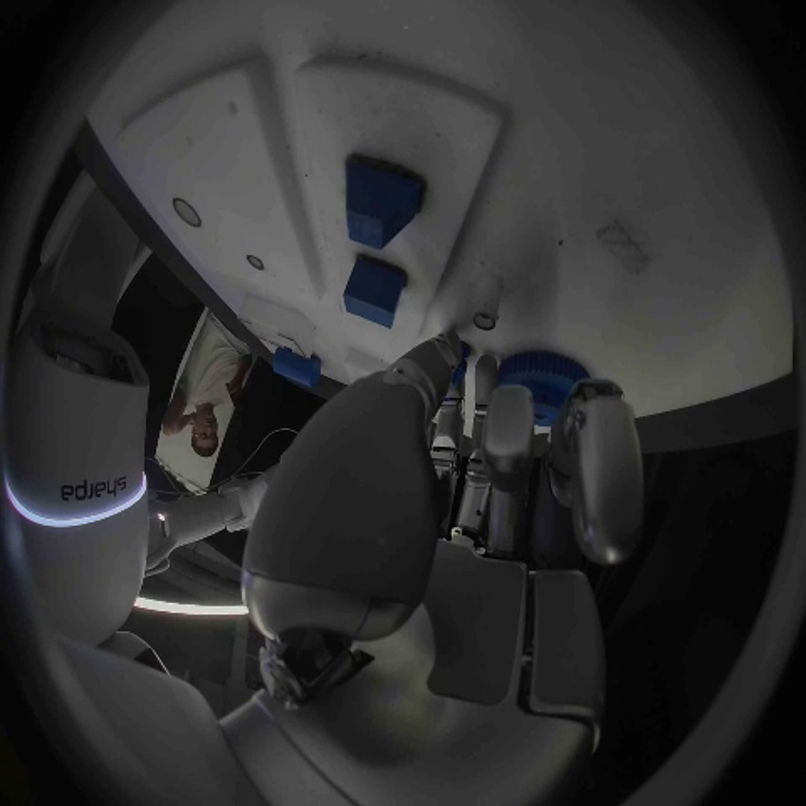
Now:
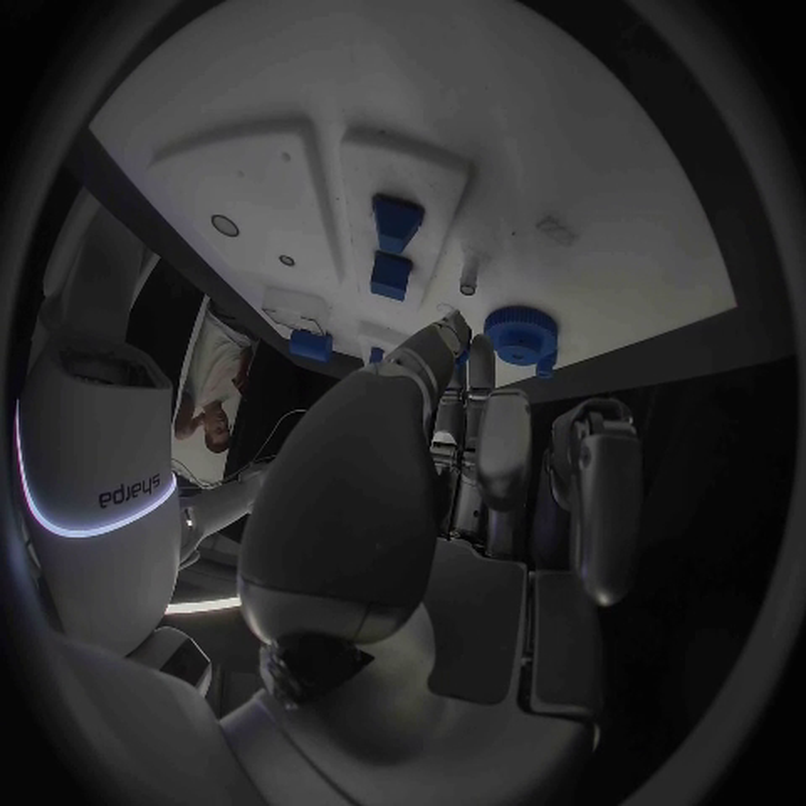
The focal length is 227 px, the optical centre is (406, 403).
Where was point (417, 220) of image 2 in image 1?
[412, 200]
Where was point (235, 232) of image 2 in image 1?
[198, 221]
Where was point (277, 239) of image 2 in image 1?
[241, 232]
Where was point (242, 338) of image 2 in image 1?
[241, 344]
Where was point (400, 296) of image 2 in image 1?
[390, 321]
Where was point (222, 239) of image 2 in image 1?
[187, 229]
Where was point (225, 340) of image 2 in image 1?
[224, 343]
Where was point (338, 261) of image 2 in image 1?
[313, 267]
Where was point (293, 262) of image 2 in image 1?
[261, 265]
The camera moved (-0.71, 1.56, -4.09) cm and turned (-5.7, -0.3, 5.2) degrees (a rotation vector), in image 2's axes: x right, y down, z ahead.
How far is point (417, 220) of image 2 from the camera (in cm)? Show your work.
Match in image 1: (412, 200)
Lens distortion: too large to triangulate
Depth: about 8.7 cm
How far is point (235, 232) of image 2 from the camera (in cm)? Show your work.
Match in image 1: (198, 221)
Lens distortion: too large to triangulate
Depth: about 11.5 cm
